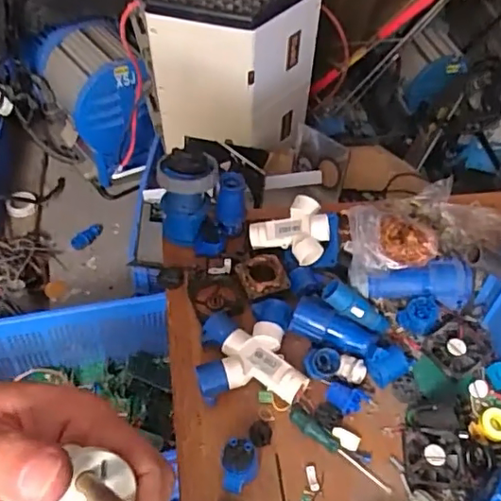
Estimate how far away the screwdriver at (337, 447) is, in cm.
80.9
